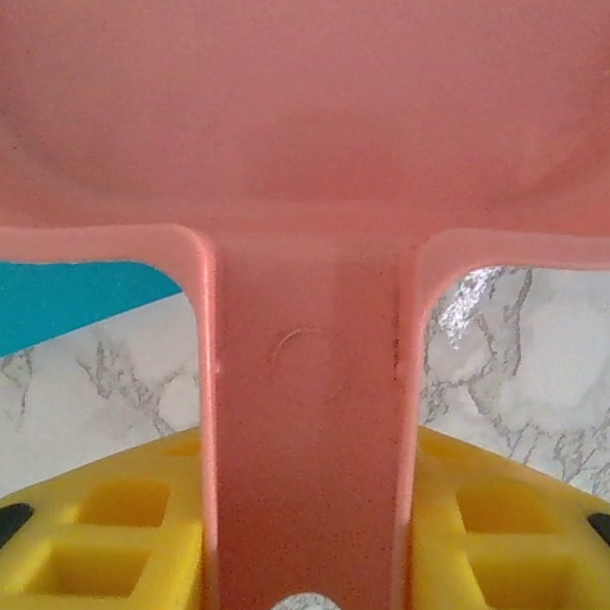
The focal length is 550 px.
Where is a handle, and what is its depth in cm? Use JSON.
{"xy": [311, 338], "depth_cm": 5.7}
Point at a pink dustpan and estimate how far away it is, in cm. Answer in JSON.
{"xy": [317, 134], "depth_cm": 10.1}
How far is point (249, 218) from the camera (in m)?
0.100
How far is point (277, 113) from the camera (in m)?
0.100
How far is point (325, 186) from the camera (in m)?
0.102
